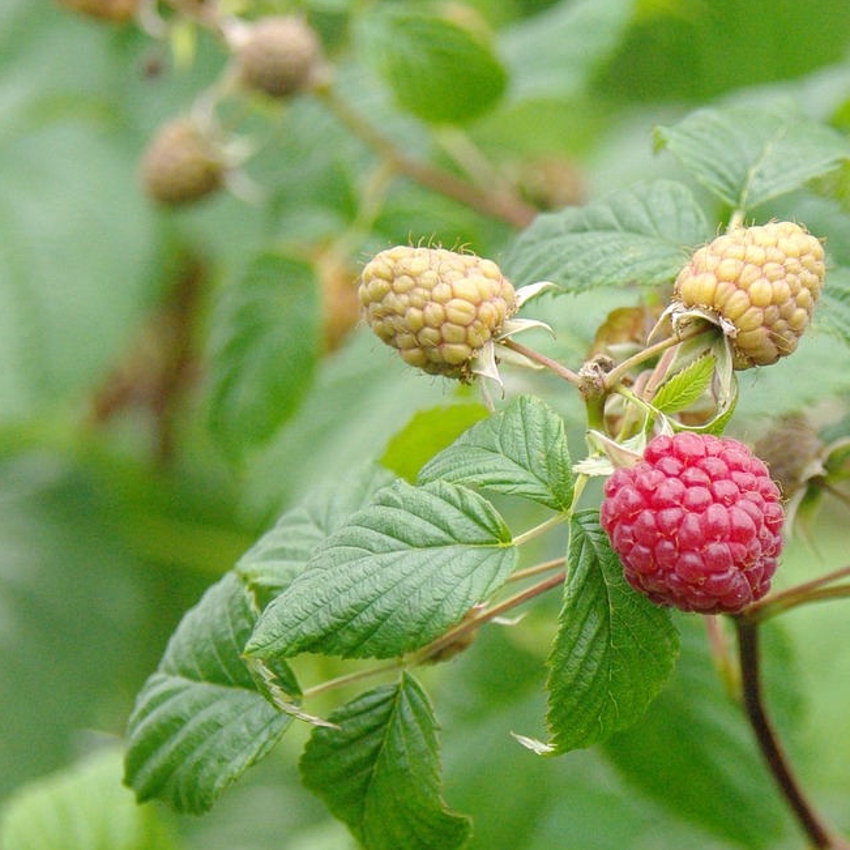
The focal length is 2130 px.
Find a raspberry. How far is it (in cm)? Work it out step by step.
Pixel: (695, 524)
Edges: (643, 452), (756, 597)
Apparent span = sqrt((756 - 643)**2 + (597 - 452)**2) = 184 px
Actual span ~ 1.9 cm
Depth = focal length * actual span / apparent span = 2130 * 1.9 / 184 = 22.0 cm
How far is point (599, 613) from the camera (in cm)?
23.0
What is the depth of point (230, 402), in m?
0.34
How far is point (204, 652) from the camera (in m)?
0.25
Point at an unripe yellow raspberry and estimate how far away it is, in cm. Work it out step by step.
Pixel: (436, 304)
Edges: (359, 285), (503, 325)
Apparent span = sqrt((503 - 359)**2 + (325 - 285)**2) = 149 px
Actual span ~ 1.6 cm
Depth = focal length * actual span / apparent span = 2130 * 1.6 / 149 = 22.9 cm
